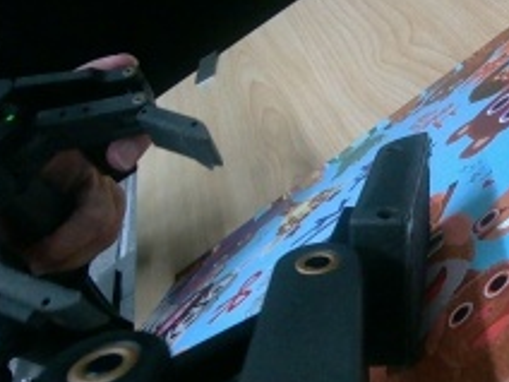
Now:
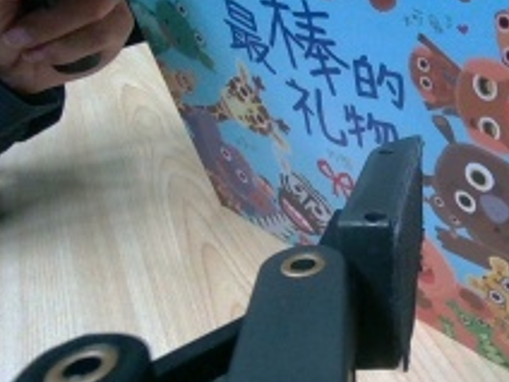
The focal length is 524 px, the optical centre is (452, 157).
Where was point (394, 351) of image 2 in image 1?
on the gripper
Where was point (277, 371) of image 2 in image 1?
on the gripper
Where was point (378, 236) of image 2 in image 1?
on the gripper
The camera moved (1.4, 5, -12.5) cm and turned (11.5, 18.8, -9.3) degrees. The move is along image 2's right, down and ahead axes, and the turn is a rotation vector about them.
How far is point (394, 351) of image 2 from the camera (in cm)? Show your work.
Same point in image 1: it moves with the camera, so can't triangulate
Depth ≈ 7.9 cm
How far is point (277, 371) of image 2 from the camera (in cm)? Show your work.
Same point in image 1: it moves with the camera, so can't triangulate
Depth ≈ 5.3 cm
